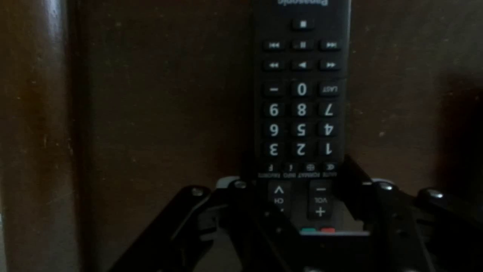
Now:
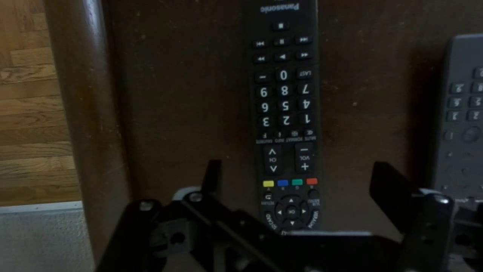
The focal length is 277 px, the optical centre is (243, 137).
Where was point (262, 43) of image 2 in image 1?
[277, 44]
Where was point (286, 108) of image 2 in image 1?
[302, 132]
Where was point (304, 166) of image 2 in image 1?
[319, 211]
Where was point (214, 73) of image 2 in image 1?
[208, 81]
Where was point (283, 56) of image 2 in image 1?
[303, 65]
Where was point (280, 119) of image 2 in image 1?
[293, 147]
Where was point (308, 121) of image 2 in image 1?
[329, 152]
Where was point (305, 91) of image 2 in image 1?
[328, 112]
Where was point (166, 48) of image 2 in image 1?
[148, 42]
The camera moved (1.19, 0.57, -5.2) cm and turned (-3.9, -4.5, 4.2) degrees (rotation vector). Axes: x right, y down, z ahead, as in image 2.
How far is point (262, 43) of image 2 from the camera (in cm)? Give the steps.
Match in image 1: (277, 44)
Lens distortion: small
With the camera's turn undone = (277, 44) rotated by (3.9, 4.5, -4.2) degrees = (293, 18)
Disparity in x = 293 - 262 = 31 px
Pixels from centre = 293 - 243 = 50 px
Depth = (focal length * move right - pixels from centre * move ahead) / disparity = (277 * 1.19 - 50 * (-5.2)) / 31 = (329.63 - (-260)) / 31 = 589.63 / 31 = 19.0 cm
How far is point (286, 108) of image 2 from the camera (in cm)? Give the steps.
Match in image 1: (302, 132)
Lens distortion: small
With the camera's turn undone = (302, 132) rotated by (3.9, 4.5, -4.2) degrees = (324, 108)
Disparity in x = 324 - 286 = 38 px
Pixels from centre = 324 - 243 = 81 px
Depth = (focal length * move right - pixels from centre * move ahead) / disparity = (277 * 1.19 - 81 * (-5.2)) / 38 = (329.63 - (-421.2)) / 38 = 750.83 / 38 = 19.8 cm
